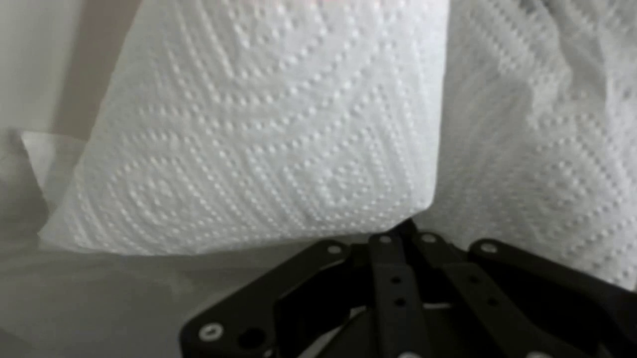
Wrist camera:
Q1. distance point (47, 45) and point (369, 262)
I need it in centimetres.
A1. ~13 cm

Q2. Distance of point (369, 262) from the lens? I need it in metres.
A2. ~0.12 m

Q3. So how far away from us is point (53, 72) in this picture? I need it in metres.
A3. ~0.12 m

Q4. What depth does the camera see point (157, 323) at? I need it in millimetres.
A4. ~180 mm

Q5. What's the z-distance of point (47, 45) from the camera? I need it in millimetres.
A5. ~120 mm

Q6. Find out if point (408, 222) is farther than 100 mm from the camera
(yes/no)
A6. yes

